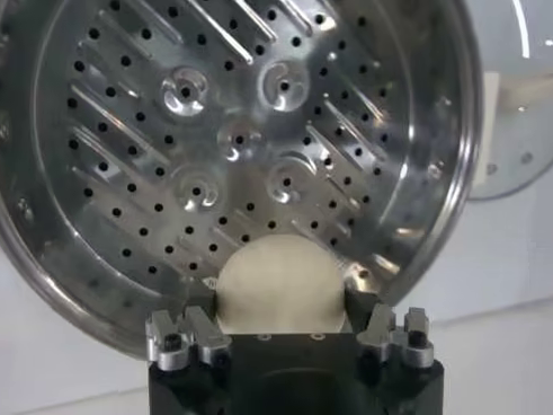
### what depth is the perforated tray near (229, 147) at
Estimated at 0.285 m.

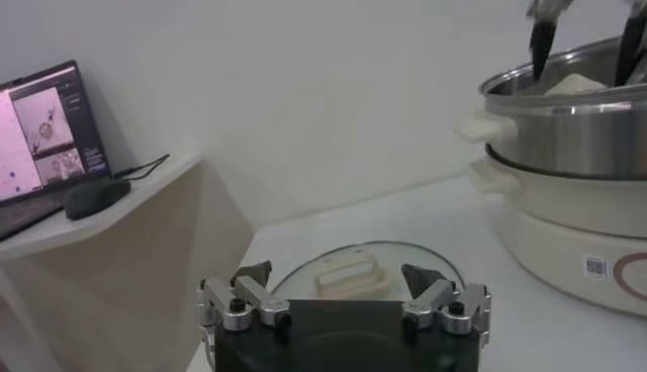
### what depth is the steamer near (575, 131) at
Estimated at 0.273 m.

